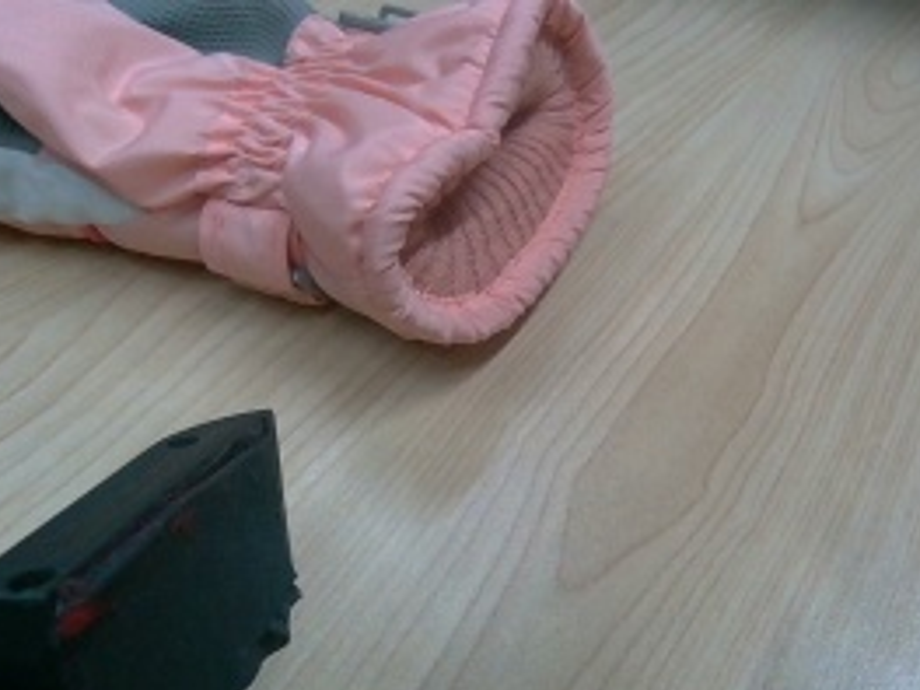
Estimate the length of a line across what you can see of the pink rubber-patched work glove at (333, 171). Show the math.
True span ≈ 13.5 cm
Opposite edges: (5, 171), (606, 171)
Apparent span = 606 − 5 = 601 px
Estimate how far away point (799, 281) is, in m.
0.189
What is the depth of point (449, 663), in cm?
12.1
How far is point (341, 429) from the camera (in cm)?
15.1
